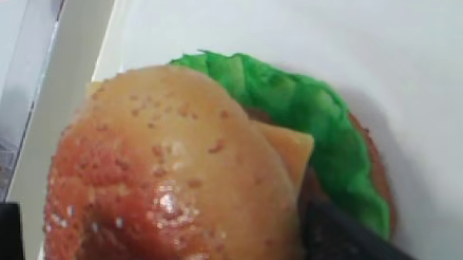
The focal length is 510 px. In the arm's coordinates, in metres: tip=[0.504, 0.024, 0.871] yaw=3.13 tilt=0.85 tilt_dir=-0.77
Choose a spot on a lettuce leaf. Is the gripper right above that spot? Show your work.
Lettuce leaf: pixel (300, 103)
Going straight down, the gripper lands at: (161, 235)
Gap right in the picture ≈ 0.009 m
Gap up in the picture ≈ 0.042 m
Picture right, in the arm's axes = (cos(yaw), sin(yaw)) = (cos(3.13), sin(3.13)) = (-1.000, 0.012)
Picture up, in the arm's axes = (-sin(yaw), cos(yaw)) = (-0.012, -1.000)
Move = gap right · picture right + gap up · picture up = 0.009 · (-1.000, 0.012) + 0.042 · (-0.012, -1.000) = (-0.010, -0.042) m
New position = tip + move = (0.504, 0.024) + (-0.010, -0.042) = (0.494, -0.018) m
Distance to move = √((-0.010)² + (-0.042)²) = 0.043 m
Lined up (within 0.02 m)? 0.043 ≥ 0.02, so no
